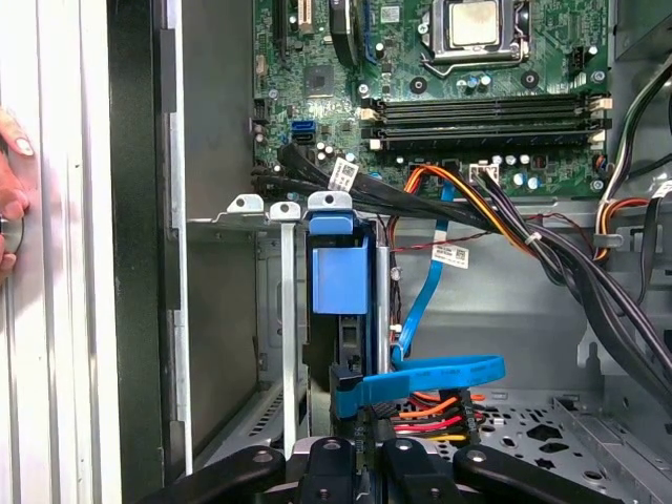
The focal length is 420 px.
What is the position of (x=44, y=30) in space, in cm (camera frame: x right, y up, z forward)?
(-25.0, 19.6, 35.5)

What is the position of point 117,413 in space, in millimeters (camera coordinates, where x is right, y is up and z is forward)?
(-86, -61, 162)

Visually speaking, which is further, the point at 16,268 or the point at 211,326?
the point at 16,268

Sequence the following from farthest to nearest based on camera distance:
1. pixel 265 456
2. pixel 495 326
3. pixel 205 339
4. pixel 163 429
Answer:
pixel 495 326
pixel 205 339
pixel 163 429
pixel 265 456

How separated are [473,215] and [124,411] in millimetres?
204

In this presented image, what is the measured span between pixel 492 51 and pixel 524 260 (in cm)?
15.0

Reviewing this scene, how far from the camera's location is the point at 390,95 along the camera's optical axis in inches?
11.76

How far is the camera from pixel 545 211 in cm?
29.3

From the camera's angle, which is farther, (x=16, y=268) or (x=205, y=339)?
(x=16, y=268)

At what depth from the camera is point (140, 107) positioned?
15.6cm

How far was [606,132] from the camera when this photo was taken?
27.7 centimetres

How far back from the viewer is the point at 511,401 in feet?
1.01

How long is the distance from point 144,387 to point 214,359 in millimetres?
78

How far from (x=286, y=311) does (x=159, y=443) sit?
71 millimetres

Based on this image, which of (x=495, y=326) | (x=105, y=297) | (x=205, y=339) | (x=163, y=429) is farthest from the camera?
(x=105, y=297)

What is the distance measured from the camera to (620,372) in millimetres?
242

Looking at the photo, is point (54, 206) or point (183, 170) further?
point (54, 206)

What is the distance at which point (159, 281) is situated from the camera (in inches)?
6.31

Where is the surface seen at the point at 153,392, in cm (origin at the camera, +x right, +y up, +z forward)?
(-7.0, -5.2, 16.0)

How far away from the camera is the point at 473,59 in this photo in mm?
287

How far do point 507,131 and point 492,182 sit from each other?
49mm

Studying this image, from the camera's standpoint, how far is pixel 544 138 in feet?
0.89

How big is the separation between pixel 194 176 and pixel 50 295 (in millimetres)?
255
